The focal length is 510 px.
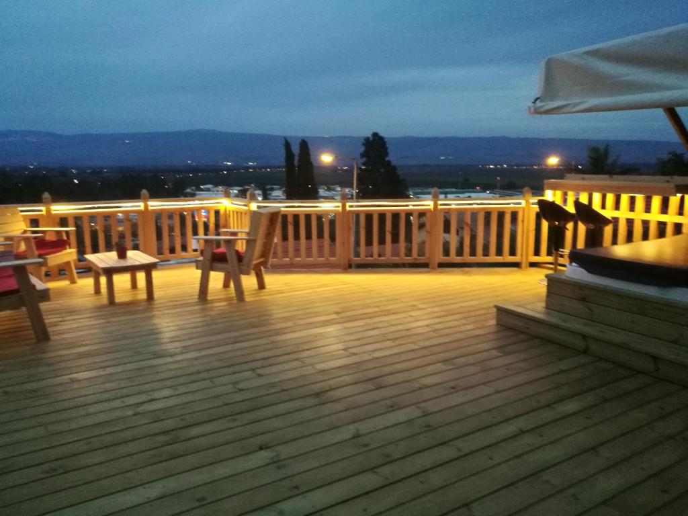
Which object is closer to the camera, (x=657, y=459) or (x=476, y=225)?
(x=657, y=459)

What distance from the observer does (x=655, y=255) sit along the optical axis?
3.80 metres

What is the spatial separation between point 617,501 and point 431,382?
4.11ft

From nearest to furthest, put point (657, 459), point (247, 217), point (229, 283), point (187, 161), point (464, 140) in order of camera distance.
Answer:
point (657, 459), point (229, 283), point (247, 217), point (187, 161), point (464, 140)

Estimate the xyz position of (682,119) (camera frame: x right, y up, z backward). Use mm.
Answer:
(2894, 1185, -4387)

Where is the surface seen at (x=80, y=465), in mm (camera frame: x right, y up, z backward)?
(-1147, -904, -2234)

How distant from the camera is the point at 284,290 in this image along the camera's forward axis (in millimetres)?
5578

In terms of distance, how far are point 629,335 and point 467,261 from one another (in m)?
3.31

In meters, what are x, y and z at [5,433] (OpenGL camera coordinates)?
(-1.67, -0.86, -2.53)

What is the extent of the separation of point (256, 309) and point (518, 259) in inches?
142

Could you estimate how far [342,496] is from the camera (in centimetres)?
200

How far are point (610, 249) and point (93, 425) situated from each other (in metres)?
3.84

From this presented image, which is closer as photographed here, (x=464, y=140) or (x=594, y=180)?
(x=594, y=180)

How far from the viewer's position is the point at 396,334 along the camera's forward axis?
4.00 metres

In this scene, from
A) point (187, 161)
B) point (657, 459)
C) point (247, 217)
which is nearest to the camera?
point (657, 459)

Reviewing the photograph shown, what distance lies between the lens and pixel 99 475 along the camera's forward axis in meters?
2.16

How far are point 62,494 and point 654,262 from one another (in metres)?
3.66

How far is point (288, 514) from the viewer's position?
1.89 meters

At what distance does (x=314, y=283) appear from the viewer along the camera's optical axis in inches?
233

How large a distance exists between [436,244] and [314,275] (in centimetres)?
161

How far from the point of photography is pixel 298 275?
6.43 m

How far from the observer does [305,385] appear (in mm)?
3061

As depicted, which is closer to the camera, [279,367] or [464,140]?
[279,367]
